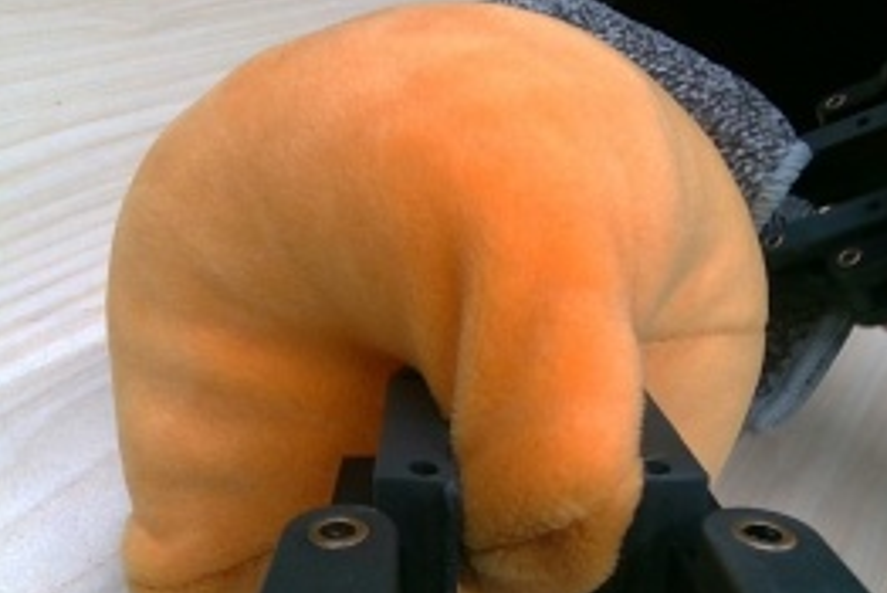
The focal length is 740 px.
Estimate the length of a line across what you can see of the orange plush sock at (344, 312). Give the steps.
Actual span ≈ 9.9 cm
Endpoints: (111, 262), (750, 399)
Span in the image = √((750 − 111)² + (399 − 262)²) = 654 px
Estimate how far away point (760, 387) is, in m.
0.206
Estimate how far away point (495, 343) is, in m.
0.077
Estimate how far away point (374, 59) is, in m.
0.084
